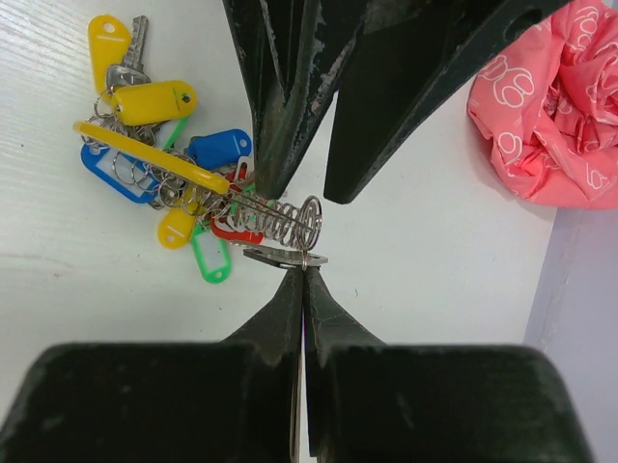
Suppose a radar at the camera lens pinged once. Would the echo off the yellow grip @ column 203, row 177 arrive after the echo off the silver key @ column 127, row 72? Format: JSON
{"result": "no"}

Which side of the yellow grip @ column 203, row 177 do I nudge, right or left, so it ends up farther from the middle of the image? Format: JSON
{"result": "right"}

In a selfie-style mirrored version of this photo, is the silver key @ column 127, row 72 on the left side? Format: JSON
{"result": "no"}

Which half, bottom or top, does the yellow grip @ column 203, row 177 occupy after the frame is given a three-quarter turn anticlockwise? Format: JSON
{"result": "top"}

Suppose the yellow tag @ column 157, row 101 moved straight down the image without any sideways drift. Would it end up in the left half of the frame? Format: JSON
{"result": "yes"}

